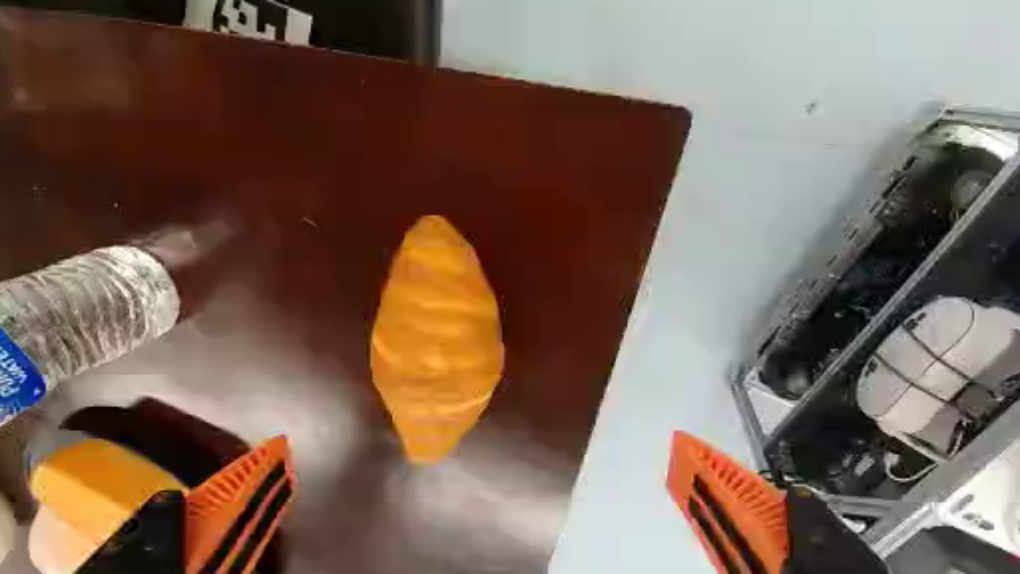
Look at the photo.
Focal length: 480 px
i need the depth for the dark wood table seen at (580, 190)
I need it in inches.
It's 8.7 in away.
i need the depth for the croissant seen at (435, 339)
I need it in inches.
It's 9.0 in away.
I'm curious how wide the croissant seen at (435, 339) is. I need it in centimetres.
Probably around 6.6 cm.
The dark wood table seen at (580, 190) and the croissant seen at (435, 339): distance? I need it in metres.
Estimated: 0.097 m.
